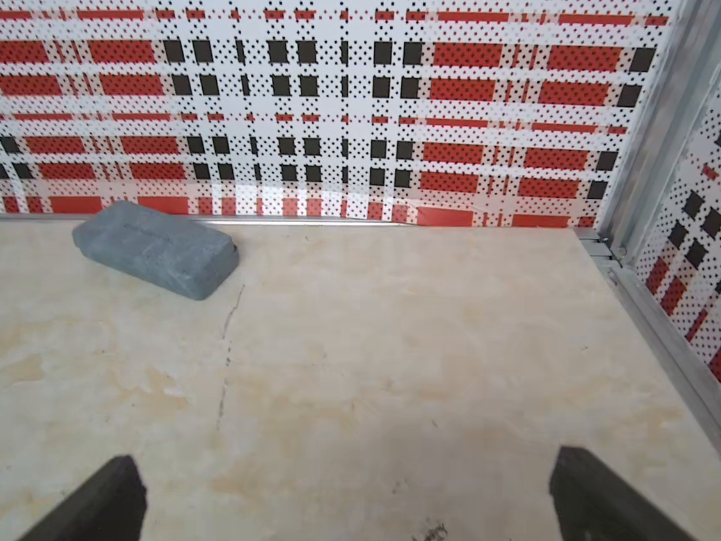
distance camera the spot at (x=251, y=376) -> roughly 34 cm
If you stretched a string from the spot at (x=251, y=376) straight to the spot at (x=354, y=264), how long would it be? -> roughly 16 cm
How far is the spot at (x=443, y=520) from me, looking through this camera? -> roughly 27 cm
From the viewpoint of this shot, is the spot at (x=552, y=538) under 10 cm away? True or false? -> false
